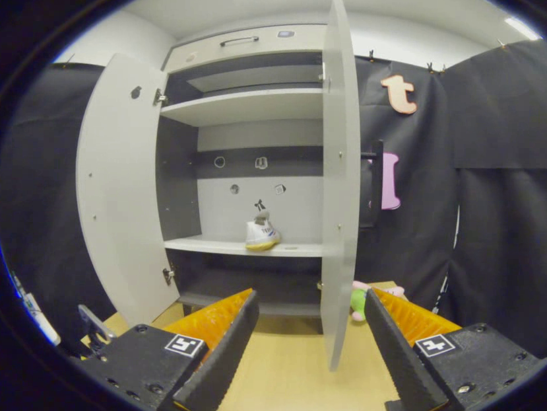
How far off is the cabinet at 245,106 from whoever took this picture (cm)? -> The camera is 56.1 cm from the cabinet at 245,106.
How far off is pixel 427,129 from whoever took this picture (cm)? -> The camera is 81.0 cm from pixel 427,129.
How far off is pixel 274,368 from whoever took this picture (cm)? -> The camera is 39.7 cm from pixel 274,368.
How far off is pixel 480,160 from whoever took this picture (cm)? -> The camera is 59.1 cm from pixel 480,160.
